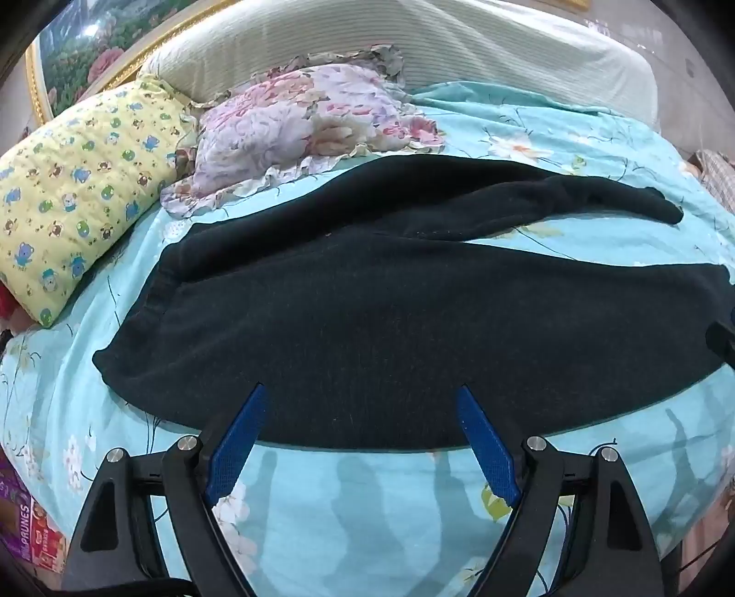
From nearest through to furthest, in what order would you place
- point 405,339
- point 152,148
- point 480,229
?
point 405,339 → point 480,229 → point 152,148

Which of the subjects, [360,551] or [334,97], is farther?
[334,97]

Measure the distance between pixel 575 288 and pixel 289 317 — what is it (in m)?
0.219

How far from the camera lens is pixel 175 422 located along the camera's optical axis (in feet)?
0.504

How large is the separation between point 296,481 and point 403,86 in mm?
615

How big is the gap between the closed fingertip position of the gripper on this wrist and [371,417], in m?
0.031

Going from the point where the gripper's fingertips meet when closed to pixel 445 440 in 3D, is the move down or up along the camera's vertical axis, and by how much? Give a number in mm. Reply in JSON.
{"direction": "down", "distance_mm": 35}

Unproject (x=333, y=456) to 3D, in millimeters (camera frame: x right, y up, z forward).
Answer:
(-15, -79, 139)

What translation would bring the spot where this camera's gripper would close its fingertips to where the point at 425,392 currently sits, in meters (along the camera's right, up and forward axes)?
(0.036, -0.012, 0.021)

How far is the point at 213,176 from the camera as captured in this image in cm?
38.2

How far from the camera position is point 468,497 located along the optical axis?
0.113 meters

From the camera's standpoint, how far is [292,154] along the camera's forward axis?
38.2cm

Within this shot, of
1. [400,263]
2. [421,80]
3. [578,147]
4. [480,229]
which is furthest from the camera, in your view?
[421,80]

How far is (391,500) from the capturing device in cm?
11.9

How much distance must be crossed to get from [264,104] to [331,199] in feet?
1.018

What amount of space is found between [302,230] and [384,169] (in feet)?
0.325

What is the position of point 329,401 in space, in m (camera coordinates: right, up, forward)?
(-0.018, -0.053, 0.157)

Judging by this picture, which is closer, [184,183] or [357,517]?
[357,517]

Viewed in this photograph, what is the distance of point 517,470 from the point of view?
0.061 metres

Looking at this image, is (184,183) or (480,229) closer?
(480,229)

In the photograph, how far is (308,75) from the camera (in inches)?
14.37

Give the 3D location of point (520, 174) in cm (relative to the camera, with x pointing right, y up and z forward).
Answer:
(18.0, 15.2, 25.7)

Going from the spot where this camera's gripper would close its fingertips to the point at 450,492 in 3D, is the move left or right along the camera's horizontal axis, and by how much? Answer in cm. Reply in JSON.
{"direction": "right", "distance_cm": 4.5}

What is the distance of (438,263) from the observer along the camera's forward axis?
0.208 metres

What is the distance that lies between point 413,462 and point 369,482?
2.5cm

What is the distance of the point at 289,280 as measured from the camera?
22.6cm

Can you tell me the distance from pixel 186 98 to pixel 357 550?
757 mm
